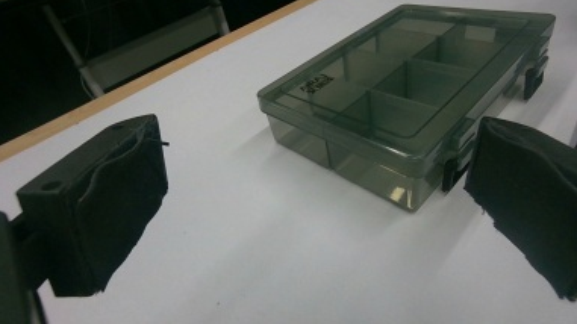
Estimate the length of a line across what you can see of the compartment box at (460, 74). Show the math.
Physical size ≈ 21.1 cm
Edges: (317, 162), (553, 18)
Size in the image = sqrt((553 - 317)^2 + (162 - 18)^2) = 276 px
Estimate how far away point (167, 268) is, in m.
0.192
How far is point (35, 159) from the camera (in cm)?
31.9
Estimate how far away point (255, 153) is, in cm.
26.3
